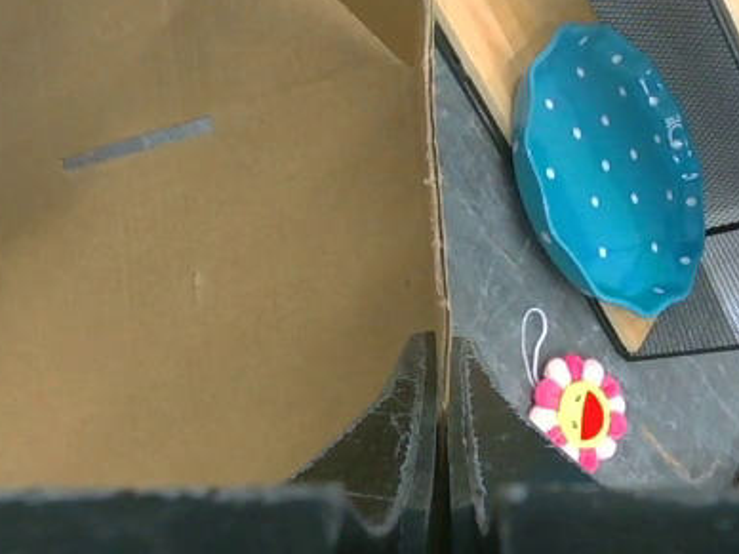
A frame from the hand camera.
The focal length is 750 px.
(1) Which one is farther, camera-wise: the surface at [564, 334] or the surface at [305, 65]? Answer in a sentence.
Solution: Between the surface at [564, 334] and the surface at [305, 65], the more distant from the lens is the surface at [564, 334].
(2) Checking: how far is the surface at [610, 96] from my camera right now? Answer in a sentence.
Solution: The surface at [610, 96] appears at a camera distance of 49.8 centimeters.
(3) From where the camera sits, does the surface at [170, 440] lie nearer than the surface at [606, 254]?
Solution: Yes.
(4) I want to know how far the surface at [277, 63] is from the camera. Answer in a sentence.
Solution: Looking through the camera, the surface at [277, 63] is about 19.1 centimeters away.
(5) What's the z-distance of the surface at [635, 195] from the camera? Answer in a sentence.
Solution: Measured from the camera, the surface at [635, 195] is 49.6 centimeters away.
